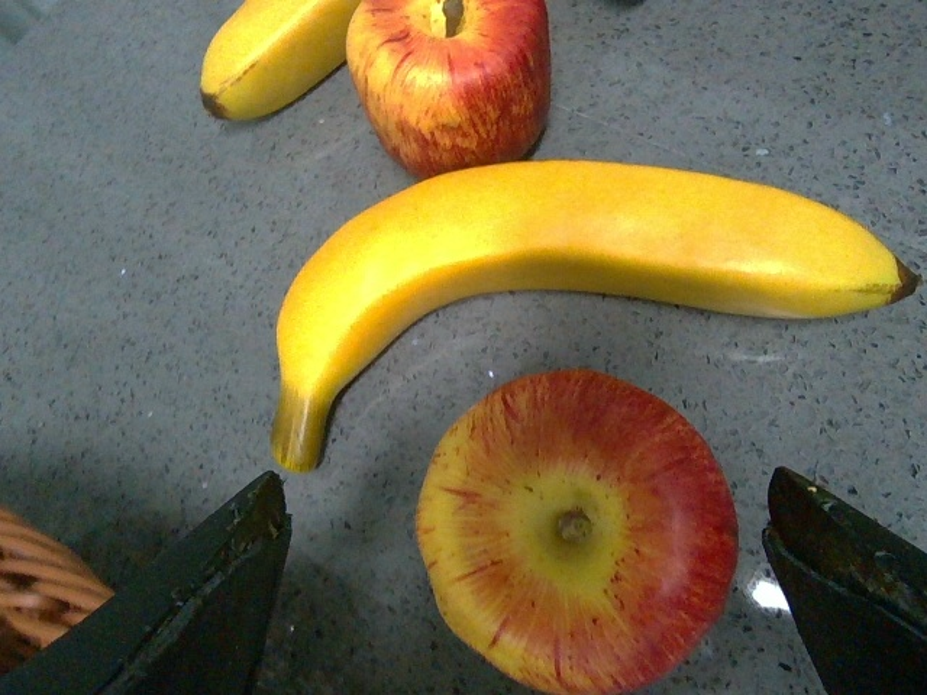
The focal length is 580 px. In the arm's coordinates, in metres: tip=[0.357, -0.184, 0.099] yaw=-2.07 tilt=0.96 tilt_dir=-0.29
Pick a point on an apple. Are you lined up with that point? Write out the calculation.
Apple: at (577, 517)
Going straight down, the gripper lands at: (529, 494)
Gap right in the picture ≈ 0.010 m
Gap up in the picture ≈ -0.005 m
Picture right, in the arm's axes = (cos(yaw), sin(yaw)) = (cos(-2.07), sin(-2.07)) = (-0.479, -0.878)
Picture up, in the arm's axes = (-sin(yaw), cos(yaw)) = (0.878, -0.479)
Move = gap right · picture right + gap up · picture up = 0.010 · (-0.479, -0.878) + (-0.005) · (0.878, -0.479) = (-0.009, -0.006) m
Goal = tip + move = (0.357, -0.184) + (-0.009, -0.006) = (0.348, -0.190) m
Length of the move = √((-0.009)² + (-0.006)²) = 0.011 m
Lined up (within 0.02 m)? 0.011 < 0.02, so yes
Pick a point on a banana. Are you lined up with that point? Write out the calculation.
Banana: at (648, 232)
Going straight down, the gripper lands at: (529, 494)
Gap right in the picture ≈ 0.031 m
Gap up in the picture ≈ 0.076 m
Picture right, in the arm's axes = (cos(yaw), sin(yaw)) = (cos(-2.07), sin(-2.07)) = (-0.479, -0.878)
Picture up, in the arm's axes = (-sin(yaw), cos(yaw)) = (0.878, -0.479)
Move = gap right · picture right + gap up · picture up = 0.031 · (-0.479, -0.878) + 0.076 · (0.878, -0.479) = (0.052, -0.064) m
Goal = tip + move = (0.357, -0.184) + (0.052, -0.064) = (0.409, -0.248) m
Length of the move = √(0.052² + (-0.064)²) = 0.082 m
Lined up (within 0.02 m)? 0.082 ≥ 0.02, so no
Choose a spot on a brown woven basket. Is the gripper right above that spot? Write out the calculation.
Brown woven basket: at (49, 590)
Going straight down, the gripper lands at: (529, 494)
Gap right in the picture ≈ -0.110 m
Gap up in the picture ≈ -0.020 m
Picture right, in the arm's axes = (cos(yaw), sin(yaw)) = (cos(-2.07), sin(-2.07)) = (-0.479, -0.878)
Picture up, in the arm's axes = (-sin(yaw), cos(yaw)) = (0.878, -0.479)
Move = gap right · picture right + gap up · picture up = -0.110 · (-0.479, -0.878) + (-0.020) · (0.878, -0.479) = (0.035, 0.106) m
Goal = tip + move = (0.357, -0.184) + (0.035, 0.106) = (0.392, -0.078) m
Length of the move = √(0.035² + 0.106²) = 0.112 m
Lined up (within 0.02 m)? 0.112 ≥ 0.02, so no
